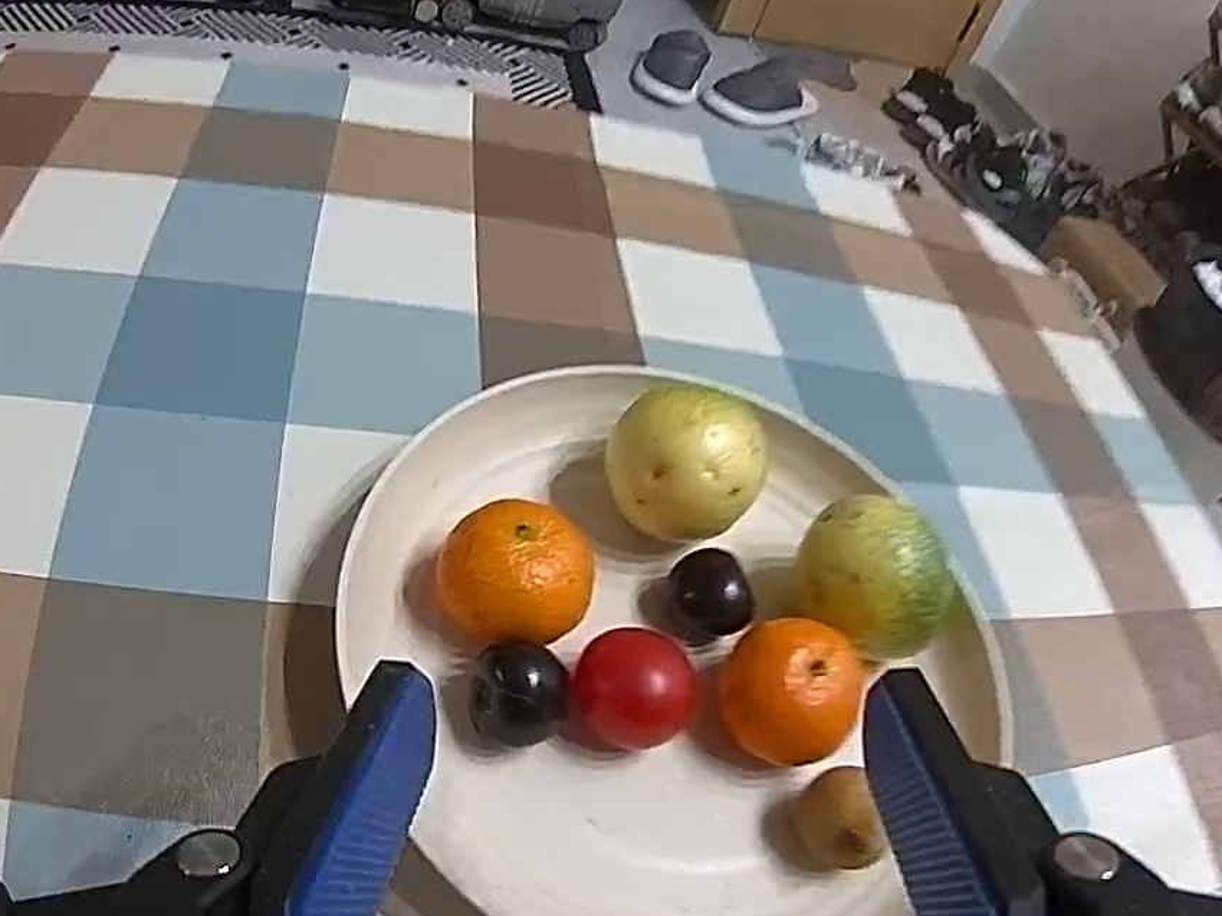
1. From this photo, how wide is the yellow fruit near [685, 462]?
Roughly 5 cm.
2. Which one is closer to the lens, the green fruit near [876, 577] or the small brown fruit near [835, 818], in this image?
The small brown fruit.
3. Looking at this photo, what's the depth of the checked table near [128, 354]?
Roughly 26 cm.
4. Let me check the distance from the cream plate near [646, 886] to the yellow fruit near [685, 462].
Roughly 12 cm.
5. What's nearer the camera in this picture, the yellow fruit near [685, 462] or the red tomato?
The red tomato.
